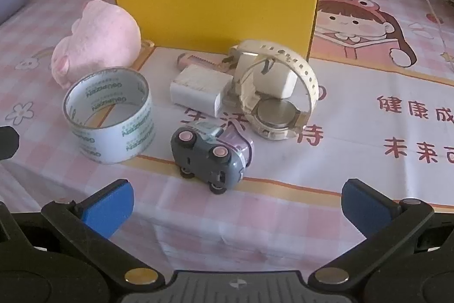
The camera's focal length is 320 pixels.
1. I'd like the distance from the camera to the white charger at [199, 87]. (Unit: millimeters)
303 millimeters
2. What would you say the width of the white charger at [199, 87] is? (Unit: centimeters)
5.4 centimeters
